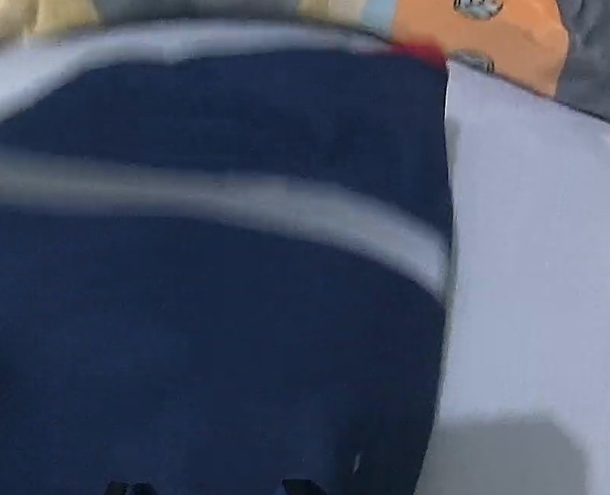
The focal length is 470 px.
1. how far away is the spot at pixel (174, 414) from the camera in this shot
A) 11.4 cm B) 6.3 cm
A)
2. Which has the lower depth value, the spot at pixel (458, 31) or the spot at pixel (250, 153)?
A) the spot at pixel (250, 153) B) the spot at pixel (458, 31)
A)
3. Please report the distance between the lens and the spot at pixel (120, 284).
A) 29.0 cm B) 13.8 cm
B)
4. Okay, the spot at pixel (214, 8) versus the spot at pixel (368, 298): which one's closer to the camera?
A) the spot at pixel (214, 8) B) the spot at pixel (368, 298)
B)
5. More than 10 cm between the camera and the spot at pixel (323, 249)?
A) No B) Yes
B)
